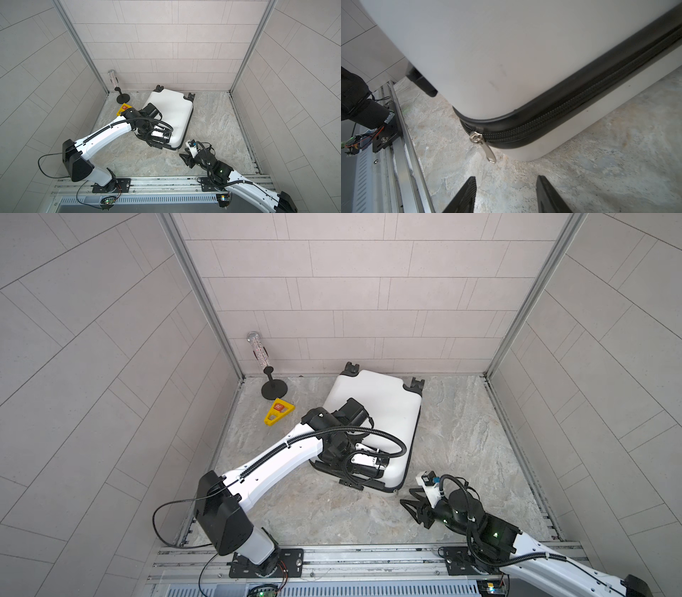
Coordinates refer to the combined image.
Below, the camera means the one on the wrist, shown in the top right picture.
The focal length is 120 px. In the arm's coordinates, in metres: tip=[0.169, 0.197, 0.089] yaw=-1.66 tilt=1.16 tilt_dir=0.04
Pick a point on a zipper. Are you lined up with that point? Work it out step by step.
Zipper: at (553, 117)
Going straight down, the gripper lands at: (526, 192)
Error right in the picture ≈ 0.043 m
Error up in the picture ≈ 0.034 m
Picture right, in the arm's axes = (cos(yaw), sin(yaw)) = (cos(-1.66), sin(-1.66)) = (-0.089, -0.996)
Picture up, in the arm's axes = (-sin(yaw), cos(yaw)) = (0.996, -0.089)
Move = error right × picture right + error up × picture up = 0.043 × (-0.089, -0.996) + 0.034 × (0.996, -0.089) = (0.030, -0.046) m
Goal = tip + move = (0.169, 0.197) + (0.030, -0.046) = (0.199, 0.151) m
Length of the move = √(0.030² + (-0.046)²) = 0.055 m
Lined up (within 0.02 m)? 0.055 ≥ 0.02, so no
